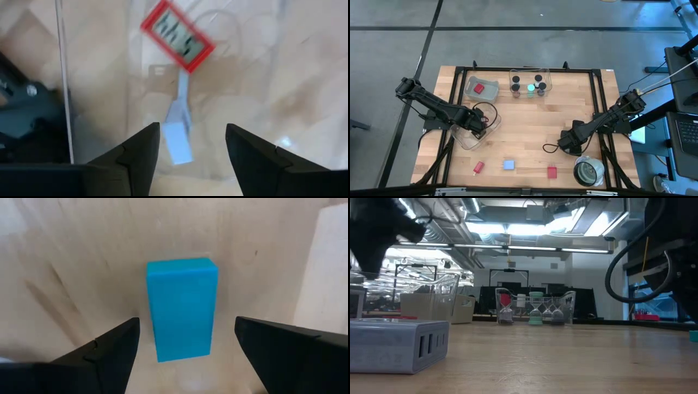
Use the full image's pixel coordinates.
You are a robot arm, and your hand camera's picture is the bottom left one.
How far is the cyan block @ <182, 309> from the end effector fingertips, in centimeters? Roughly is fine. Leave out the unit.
2
